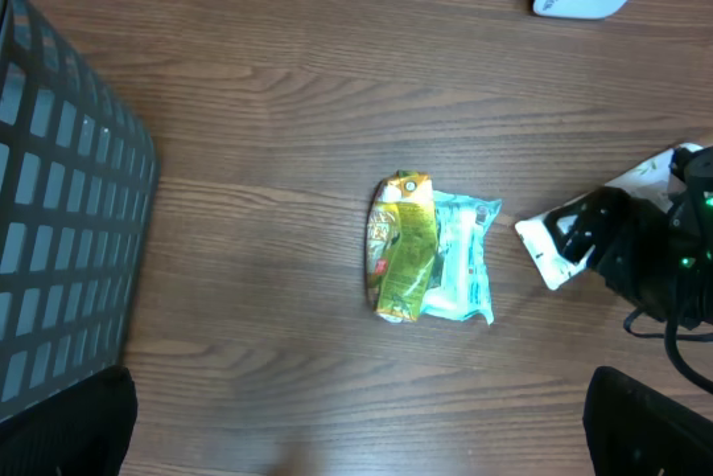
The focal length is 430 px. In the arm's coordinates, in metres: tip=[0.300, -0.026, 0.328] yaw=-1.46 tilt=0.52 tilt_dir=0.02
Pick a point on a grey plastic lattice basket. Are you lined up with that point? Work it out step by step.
Grey plastic lattice basket: at (44, 165)
Spot straight below the gripper: (333, 293)
Gap right in the image ≈ -0.160 m
Gap up in the image ≈ 0.080 m
Image right, in the arm's axes = (cos(yaw), sin(yaw)) = (cos(-1.46), sin(-1.46)) = (0.111, -0.994)
Image up, in the arm's axes = (-sin(yaw), cos(yaw)) = (0.994, 0.111)
Move = gap right × image right + gap up × image up = -0.160 × (0.111, -0.994) + 0.080 × (0.994, 0.111) = (0.062, 0.168) m
Target = tip + move = (0.300, -0.026) + (0.062, 0.168) = (0.362, 0.142) m
Distance to move = √(0.062² + 0.168²) = 0.179 m
Lined up (within 0.02 m)? 0.179 ≥ 0.02, so no
